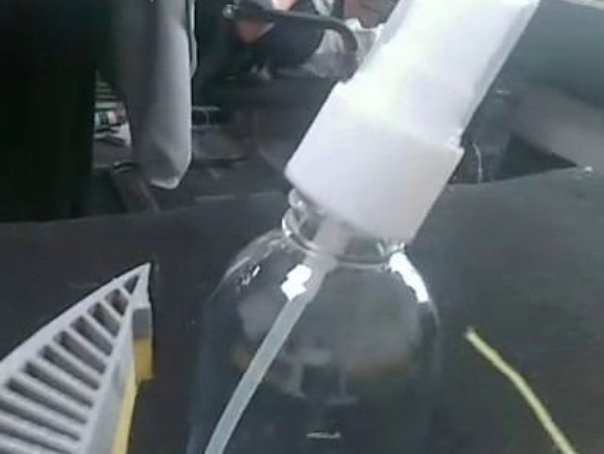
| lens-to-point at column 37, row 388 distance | 9.3 centimetres |
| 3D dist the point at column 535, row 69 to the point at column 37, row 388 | 215.8 centimetres |
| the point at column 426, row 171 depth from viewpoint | 11.7 centimetres |
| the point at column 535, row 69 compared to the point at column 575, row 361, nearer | The point at column 575, row 361 |
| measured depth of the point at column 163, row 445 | 21.7 centimetres |
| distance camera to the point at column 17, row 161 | 146.6 centimetres |
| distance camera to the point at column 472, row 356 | 27.9 centimetres |
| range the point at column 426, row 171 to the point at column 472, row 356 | 17.8 centimetres |
